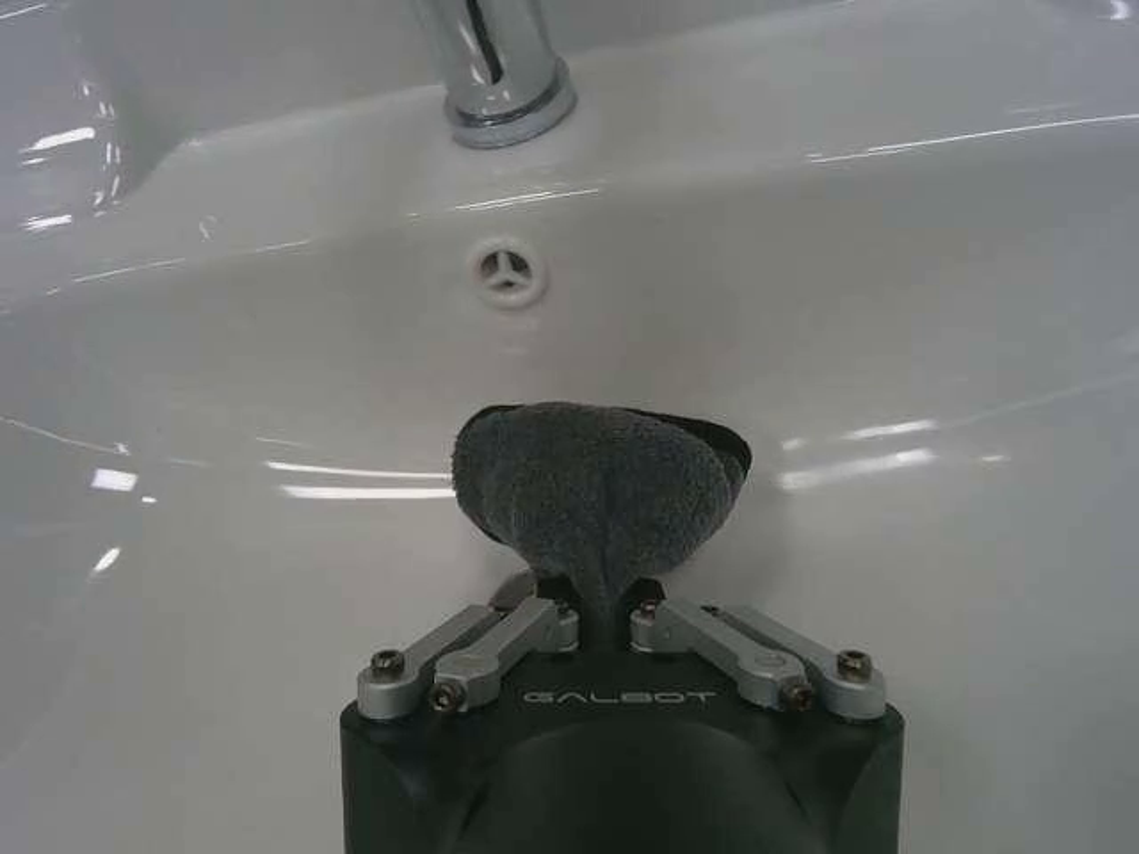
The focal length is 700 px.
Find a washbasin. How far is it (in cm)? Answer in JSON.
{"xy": [832, 230], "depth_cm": 22.2}
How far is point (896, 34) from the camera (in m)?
0.242
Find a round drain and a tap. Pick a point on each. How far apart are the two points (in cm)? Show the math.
Round drain: pixel (508, 271), depth ≈ 25.2 cm
Tap: pixel (508, 84), depth ≈ 24.7 cm
Gap across the image ≈ 6.6 cm
Depth gap = 25.2 − 24.7 = 0.5 cm
Total distance = √(gap across the image² + depth gap²) = √(6.6² + 0.5²) = 6.6 cm
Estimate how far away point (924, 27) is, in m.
0.241
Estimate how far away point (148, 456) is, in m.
0.299
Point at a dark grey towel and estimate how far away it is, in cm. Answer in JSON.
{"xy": [607, 497], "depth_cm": 16.7}
